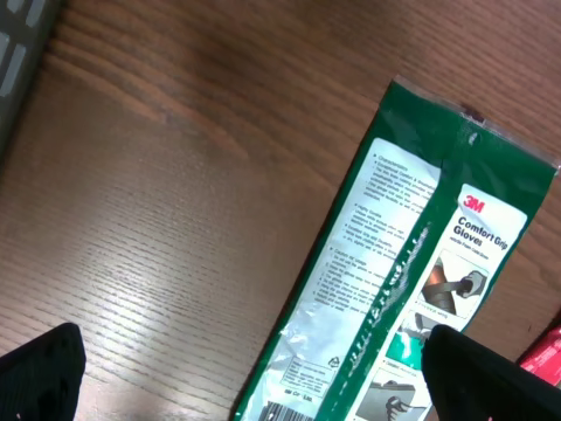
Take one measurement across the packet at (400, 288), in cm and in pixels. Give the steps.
Real size: about 12.6 cm
Opposite edges: (313, 246), (468, 321)
Size in pixels = sqrt((468 - 313)^2 + (321 - 246)^2) = 172 px
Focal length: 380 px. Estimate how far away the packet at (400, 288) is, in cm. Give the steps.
Depth = focal length * real size / size in pixels = 380 * 12.6 / 172 = 27.8 cm
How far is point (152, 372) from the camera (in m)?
0.27
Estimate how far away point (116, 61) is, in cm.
23.5
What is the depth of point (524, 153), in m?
0.27
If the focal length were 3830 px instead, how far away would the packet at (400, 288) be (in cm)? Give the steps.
Depth = focal length * real size / size in pixels = 3830 * 12.6 / 172 = 280.6 cm
